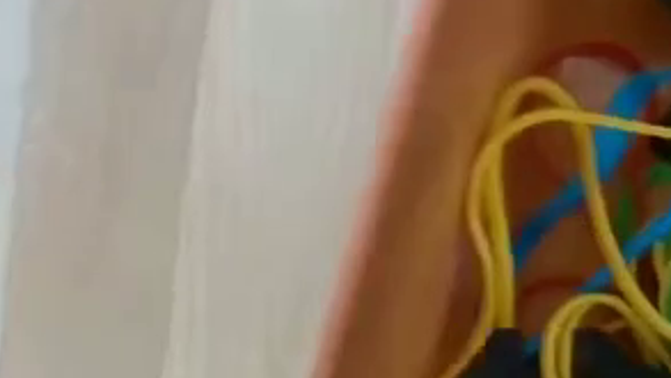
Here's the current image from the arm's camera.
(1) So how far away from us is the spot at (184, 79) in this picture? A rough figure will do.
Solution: 20 cm.
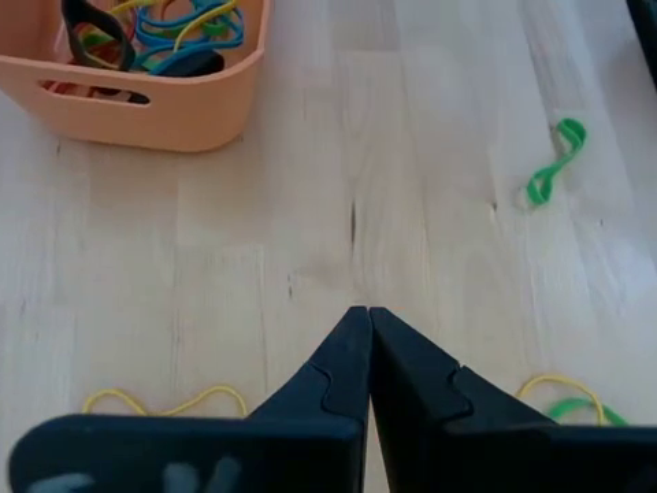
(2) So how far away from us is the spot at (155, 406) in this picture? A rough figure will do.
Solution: 21 cm.
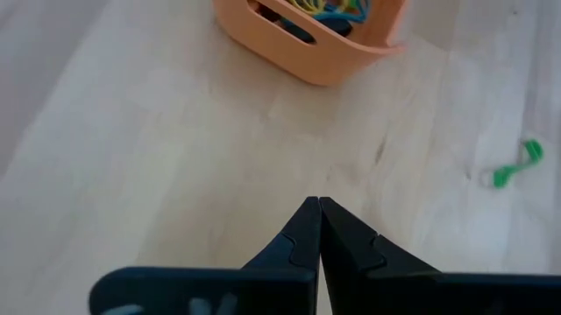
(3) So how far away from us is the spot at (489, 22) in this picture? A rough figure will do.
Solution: 29 cm.
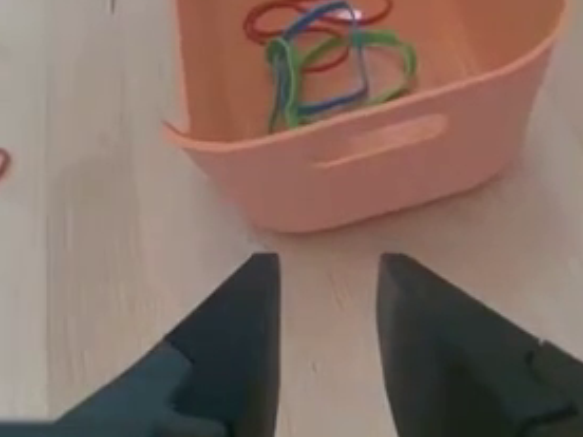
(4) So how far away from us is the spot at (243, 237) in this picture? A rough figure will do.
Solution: 29 cm.
